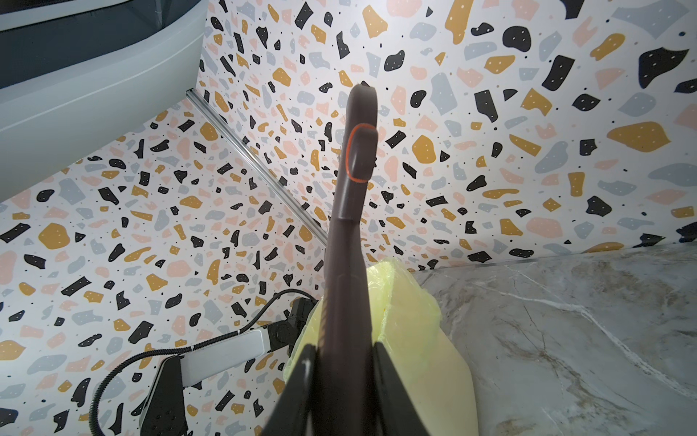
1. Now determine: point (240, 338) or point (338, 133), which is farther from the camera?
point (338, 133)
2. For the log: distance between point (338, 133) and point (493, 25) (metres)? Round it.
0.38
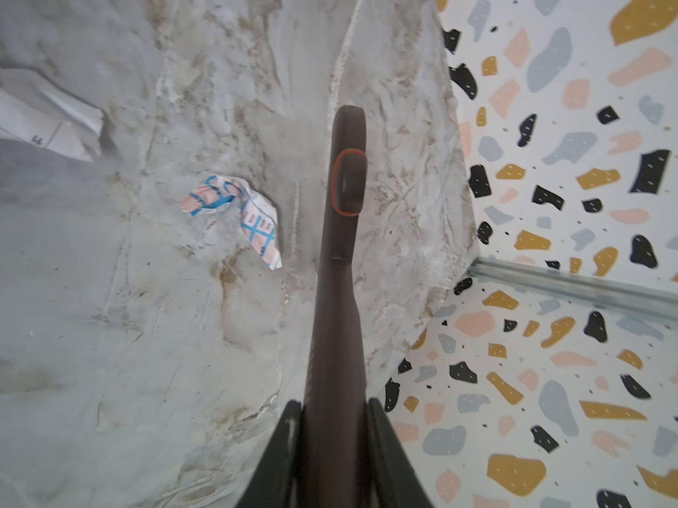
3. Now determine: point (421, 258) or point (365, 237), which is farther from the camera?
point (421, 258)
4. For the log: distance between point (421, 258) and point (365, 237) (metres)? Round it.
0.12
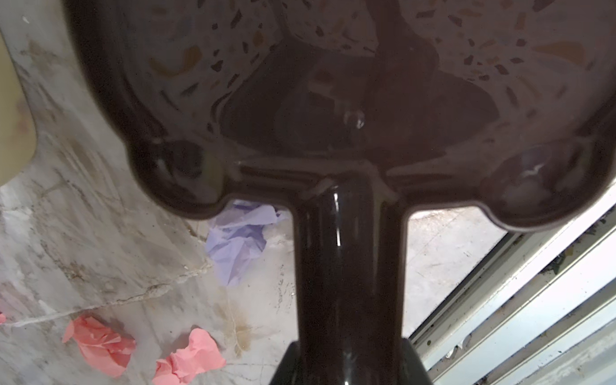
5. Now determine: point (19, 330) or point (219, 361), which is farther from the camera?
point (19, 330)
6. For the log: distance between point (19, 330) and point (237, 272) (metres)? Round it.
0.31
